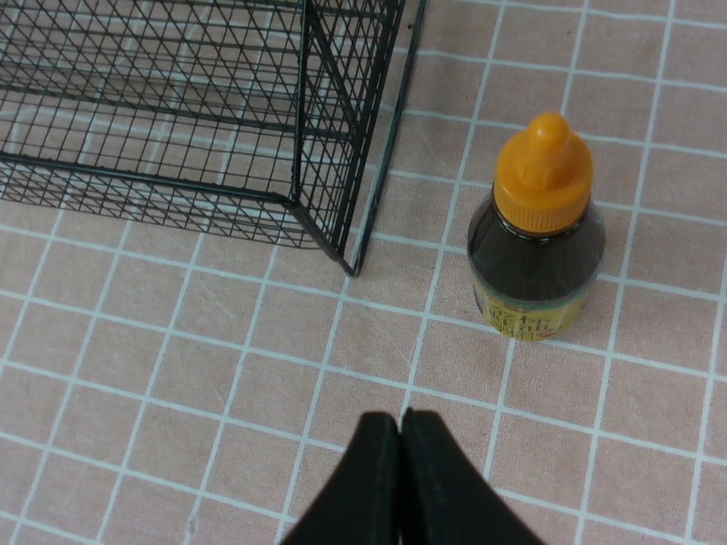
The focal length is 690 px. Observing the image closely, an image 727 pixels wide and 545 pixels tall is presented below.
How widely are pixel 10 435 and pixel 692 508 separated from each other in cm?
36.7

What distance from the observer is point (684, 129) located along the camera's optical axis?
14.93 inches

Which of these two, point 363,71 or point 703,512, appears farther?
point 363,71

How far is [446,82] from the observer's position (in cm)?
41.7

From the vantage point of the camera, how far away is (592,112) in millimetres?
393

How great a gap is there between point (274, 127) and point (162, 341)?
0.479 feet

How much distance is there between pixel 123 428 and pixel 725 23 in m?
0.413

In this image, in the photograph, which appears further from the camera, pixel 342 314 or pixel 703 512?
pixel 342 314

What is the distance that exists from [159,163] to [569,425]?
288 mm

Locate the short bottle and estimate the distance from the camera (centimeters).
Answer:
(535,234), 23.5 centimeters

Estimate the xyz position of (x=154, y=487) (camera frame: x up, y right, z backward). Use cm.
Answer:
(-11.7, -11.3, -37.4)

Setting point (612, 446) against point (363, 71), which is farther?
point (363, 71)

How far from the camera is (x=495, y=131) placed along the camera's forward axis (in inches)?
15.78

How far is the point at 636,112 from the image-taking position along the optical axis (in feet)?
1.271

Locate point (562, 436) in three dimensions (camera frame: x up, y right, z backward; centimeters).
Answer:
(-8.2, 10.0, -34.2)

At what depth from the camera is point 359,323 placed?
0.381 metres

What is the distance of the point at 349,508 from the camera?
0.083m

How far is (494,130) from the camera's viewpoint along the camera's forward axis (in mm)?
401
